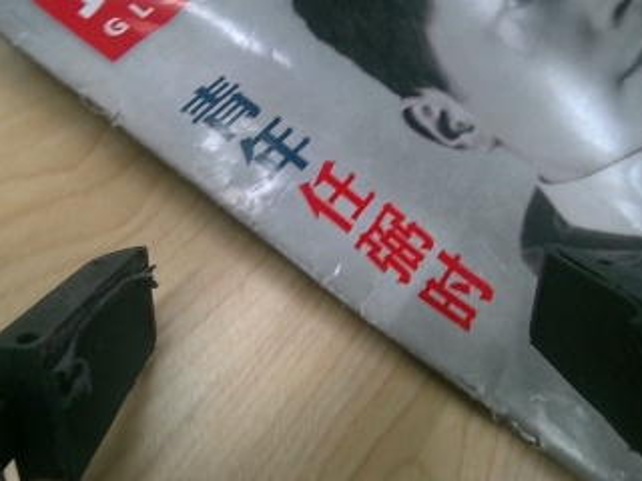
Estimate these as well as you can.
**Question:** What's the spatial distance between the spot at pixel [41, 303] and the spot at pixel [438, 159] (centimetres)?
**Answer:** about 10.0 centimetres

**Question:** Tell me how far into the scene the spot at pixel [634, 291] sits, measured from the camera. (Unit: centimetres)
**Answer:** about 7.2 centimetres

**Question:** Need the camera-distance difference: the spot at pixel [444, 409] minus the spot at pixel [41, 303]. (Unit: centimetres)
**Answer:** about 4.3 centimetres

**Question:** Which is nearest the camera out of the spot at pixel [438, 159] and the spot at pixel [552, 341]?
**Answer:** the spot at pixel [552, 341]

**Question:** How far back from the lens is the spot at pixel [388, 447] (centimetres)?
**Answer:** about 9.9 centimetres

